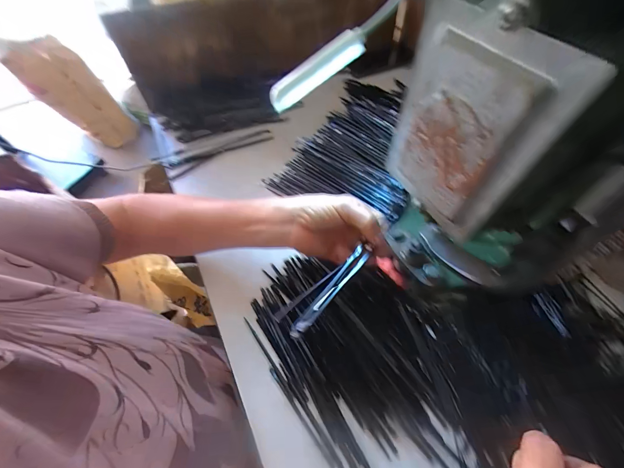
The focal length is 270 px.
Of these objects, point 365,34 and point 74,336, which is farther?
point 365,34

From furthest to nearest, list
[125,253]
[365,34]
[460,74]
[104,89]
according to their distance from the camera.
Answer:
[104,89] > [125,253] > [365,34] > [460,74]

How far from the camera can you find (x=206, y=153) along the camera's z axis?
471 mm

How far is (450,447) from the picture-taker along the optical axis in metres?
0.24

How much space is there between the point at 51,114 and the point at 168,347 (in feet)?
6.16

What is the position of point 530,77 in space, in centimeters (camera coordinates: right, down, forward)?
(8.9, -6.4, 11.2)

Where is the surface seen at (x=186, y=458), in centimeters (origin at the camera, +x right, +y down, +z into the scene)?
(-8.8, 15.6, 19.1)

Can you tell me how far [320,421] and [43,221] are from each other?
11.65 inches

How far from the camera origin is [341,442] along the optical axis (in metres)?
0.25

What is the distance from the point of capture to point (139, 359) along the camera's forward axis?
0.20 metres

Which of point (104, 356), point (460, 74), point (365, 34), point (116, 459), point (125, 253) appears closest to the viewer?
point (460, 74)

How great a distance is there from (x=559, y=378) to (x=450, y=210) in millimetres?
212

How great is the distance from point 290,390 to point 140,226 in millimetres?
237

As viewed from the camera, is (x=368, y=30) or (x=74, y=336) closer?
(x=74, y=336)

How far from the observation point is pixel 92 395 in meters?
0.17

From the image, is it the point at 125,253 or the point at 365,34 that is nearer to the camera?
the point at 365,34

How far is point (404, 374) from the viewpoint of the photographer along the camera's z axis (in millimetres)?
274

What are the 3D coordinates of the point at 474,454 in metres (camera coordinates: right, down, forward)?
(0.142, 0.193, 0.239)

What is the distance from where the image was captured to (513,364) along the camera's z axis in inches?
10.45

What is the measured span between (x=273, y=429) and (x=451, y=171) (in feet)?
0.90

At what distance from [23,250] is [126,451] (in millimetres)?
159

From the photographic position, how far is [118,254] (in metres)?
0.32

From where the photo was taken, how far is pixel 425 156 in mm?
179
